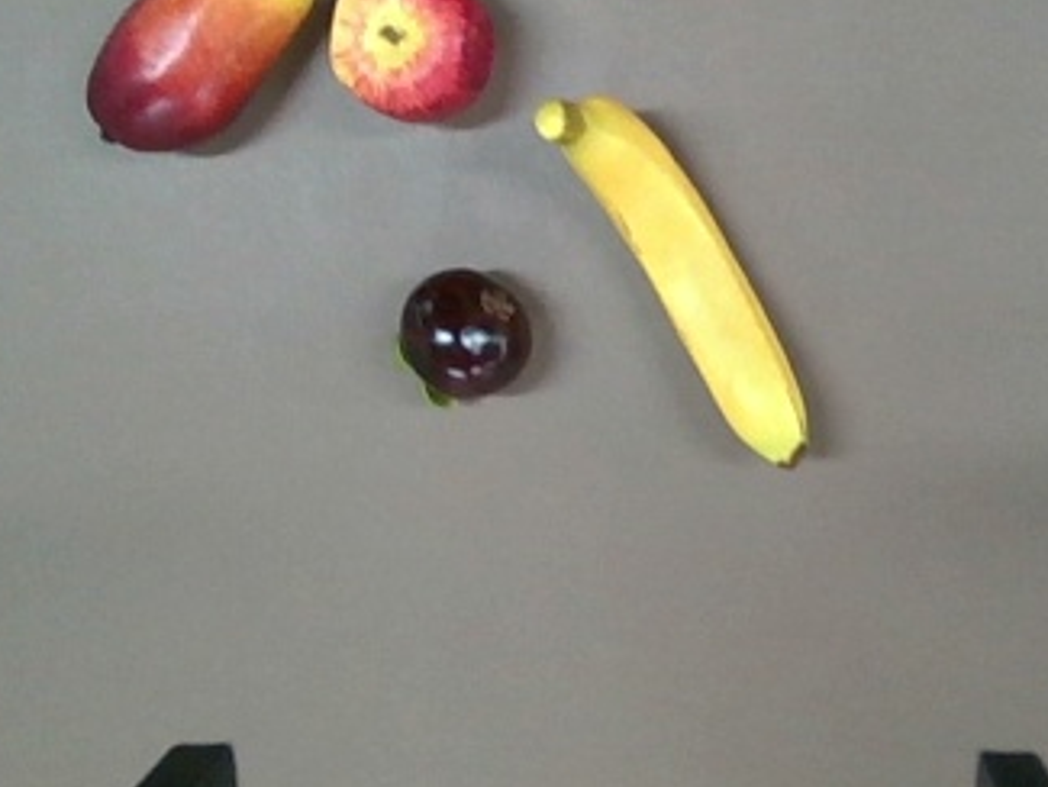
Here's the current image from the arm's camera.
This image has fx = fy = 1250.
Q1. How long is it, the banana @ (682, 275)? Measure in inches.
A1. ~7 in.

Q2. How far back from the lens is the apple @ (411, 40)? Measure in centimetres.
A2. ~53 cm.

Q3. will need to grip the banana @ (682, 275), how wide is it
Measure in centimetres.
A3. ~4 cm.

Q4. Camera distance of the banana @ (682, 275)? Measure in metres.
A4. ~0.55 m.

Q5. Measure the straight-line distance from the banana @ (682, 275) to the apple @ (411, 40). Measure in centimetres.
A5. ~15 cm.

